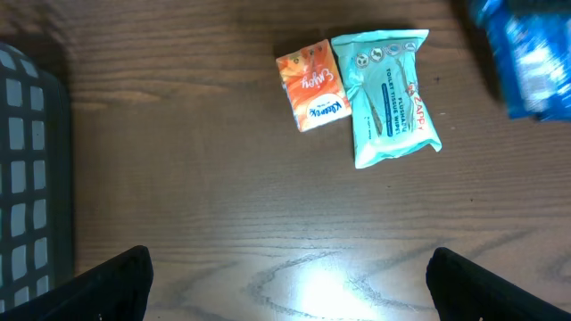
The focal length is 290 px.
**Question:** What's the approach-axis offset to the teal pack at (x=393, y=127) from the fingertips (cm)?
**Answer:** 17.4 centimetres

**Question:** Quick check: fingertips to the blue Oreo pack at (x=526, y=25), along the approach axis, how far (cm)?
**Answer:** 17.4 centimetres

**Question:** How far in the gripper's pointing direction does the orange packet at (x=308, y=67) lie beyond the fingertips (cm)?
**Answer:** 21.2 centimetres

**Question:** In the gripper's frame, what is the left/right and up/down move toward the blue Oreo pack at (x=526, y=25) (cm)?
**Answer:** right: 18.4 centimetres, then up: 6.9 centimetres

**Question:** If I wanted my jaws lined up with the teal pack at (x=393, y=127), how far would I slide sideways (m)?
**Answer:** right: 0.095 metres

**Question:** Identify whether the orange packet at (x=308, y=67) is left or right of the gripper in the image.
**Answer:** right

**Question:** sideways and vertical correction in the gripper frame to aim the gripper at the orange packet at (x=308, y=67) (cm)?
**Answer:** right: 1.9 centimetres, then up: 3.2 centimetres

